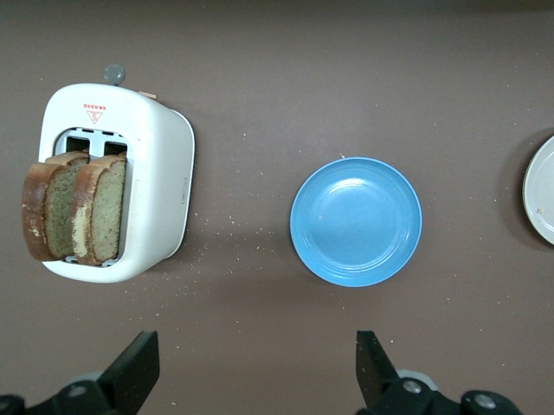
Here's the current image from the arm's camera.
> Suppose the white toaster gets nudged to the right in the picture; would it end up more centred?
yes
> Is the white toaster in the direction the gripper goes when it moves left in the camera image?
yes
